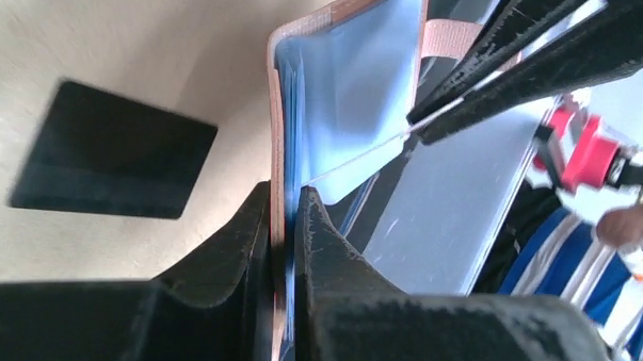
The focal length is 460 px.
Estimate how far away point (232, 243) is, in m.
0.09
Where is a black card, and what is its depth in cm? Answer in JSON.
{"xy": [118, 152], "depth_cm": 20.2}
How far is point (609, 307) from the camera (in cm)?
89.5
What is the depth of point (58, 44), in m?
0.17
